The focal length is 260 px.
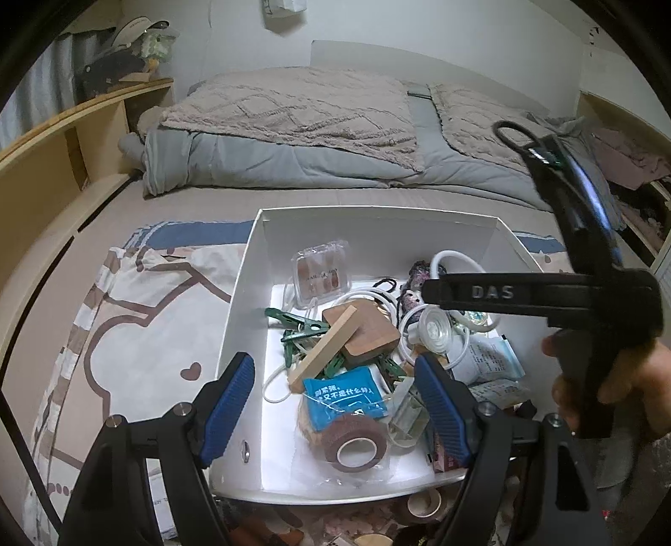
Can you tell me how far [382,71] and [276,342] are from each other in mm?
954

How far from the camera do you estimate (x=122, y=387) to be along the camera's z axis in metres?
0.192

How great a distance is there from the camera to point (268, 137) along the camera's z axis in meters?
0.533

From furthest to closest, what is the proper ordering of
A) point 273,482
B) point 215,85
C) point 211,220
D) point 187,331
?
point 215,85
point 211,220
point 187,331
point 273,482

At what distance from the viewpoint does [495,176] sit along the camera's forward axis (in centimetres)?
61.6

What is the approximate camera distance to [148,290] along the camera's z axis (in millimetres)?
286

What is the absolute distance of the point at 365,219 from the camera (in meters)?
0.282

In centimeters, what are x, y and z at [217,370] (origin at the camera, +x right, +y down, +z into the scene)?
(-6.9, 5.6, 13.3)

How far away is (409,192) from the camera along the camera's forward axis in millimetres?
600

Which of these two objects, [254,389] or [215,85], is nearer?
[254,389]

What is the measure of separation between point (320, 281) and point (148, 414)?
0.246 meters

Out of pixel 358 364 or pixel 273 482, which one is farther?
pixel 358 364

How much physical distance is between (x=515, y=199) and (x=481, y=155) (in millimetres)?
173

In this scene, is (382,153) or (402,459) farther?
(382,153)

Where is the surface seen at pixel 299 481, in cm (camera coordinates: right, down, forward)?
(-3.1, 17.6, 16.7)

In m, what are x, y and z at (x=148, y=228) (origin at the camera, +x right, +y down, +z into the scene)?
(-0.356, -0.092, 0.399)

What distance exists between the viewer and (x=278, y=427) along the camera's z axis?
8.06 inches

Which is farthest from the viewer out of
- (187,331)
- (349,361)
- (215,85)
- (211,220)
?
(215,85)

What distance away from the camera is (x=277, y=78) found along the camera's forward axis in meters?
0.584

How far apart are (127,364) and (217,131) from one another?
514 millimetres

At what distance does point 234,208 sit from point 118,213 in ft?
1.051

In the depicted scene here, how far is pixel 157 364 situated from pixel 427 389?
0.276 metres

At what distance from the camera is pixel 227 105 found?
492mm
